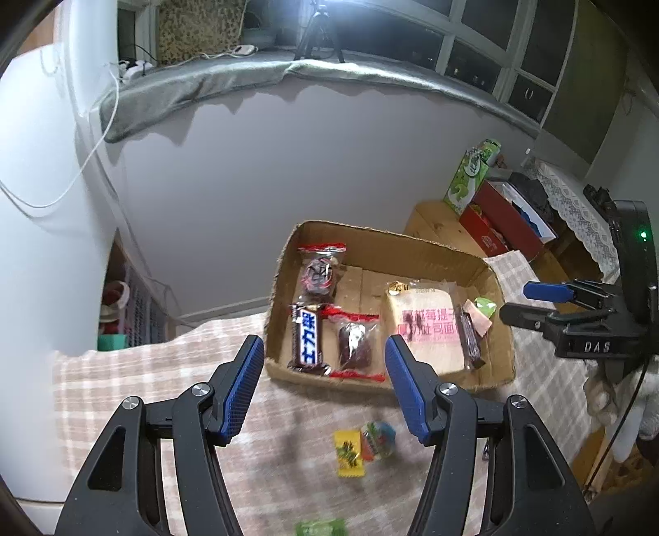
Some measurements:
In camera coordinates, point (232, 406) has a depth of 2.8 in.
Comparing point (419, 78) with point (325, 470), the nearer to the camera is point (325, 470).
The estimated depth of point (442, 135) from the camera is 25.4 in.
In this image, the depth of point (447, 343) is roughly 9.3 in.
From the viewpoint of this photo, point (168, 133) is 15.7 in away.
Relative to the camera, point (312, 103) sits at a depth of 18.5 in.
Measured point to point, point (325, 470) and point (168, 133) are 24.3 in apart.
